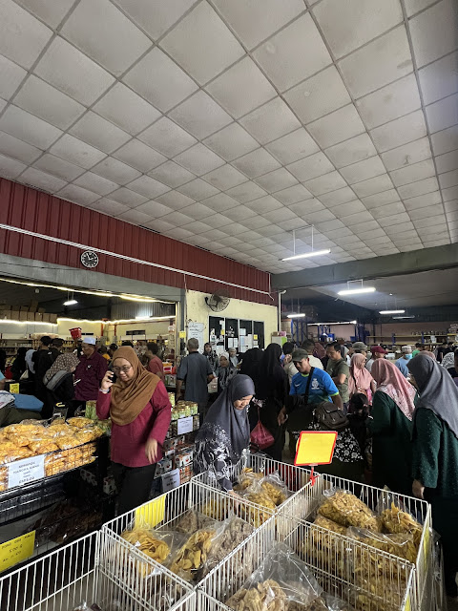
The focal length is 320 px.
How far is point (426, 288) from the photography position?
11977mm

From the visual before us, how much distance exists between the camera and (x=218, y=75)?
267 cm

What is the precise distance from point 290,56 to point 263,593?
3.23m

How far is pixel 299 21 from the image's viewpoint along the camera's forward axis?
2232mm

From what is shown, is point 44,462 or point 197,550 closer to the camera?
point 197,550

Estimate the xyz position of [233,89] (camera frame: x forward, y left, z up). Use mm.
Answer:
(2814, -37, 1883)

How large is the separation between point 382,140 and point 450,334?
1424cm

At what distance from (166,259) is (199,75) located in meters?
3.96

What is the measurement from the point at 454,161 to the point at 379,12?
2.47m

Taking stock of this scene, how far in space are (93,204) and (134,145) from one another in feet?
5.85

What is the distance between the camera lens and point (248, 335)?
836 centimetres

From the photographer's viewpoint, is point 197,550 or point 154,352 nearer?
point 197,550

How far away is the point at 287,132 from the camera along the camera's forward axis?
3.38m

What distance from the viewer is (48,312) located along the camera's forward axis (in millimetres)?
10812

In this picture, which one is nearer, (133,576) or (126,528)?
(133,576)

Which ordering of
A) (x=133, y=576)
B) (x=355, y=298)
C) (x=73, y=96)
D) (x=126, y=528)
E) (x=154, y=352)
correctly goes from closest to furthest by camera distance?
1. (x=133, y=576)
2. (x=126, y=528)
3. (x=73, y=96)
4. (x=154, y=352)
5. (x=355, y=298)

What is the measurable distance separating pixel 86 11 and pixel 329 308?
16.3 m

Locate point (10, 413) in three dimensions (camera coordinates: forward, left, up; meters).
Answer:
(2.88, 1.95, -0.96)

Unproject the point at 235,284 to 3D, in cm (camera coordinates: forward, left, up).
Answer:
(809, -16, 54)

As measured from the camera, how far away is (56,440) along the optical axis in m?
2.09

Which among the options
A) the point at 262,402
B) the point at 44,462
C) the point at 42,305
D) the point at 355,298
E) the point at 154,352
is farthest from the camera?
the point at 355,298

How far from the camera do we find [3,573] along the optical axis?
1.73 meters

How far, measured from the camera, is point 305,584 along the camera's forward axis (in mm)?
1144
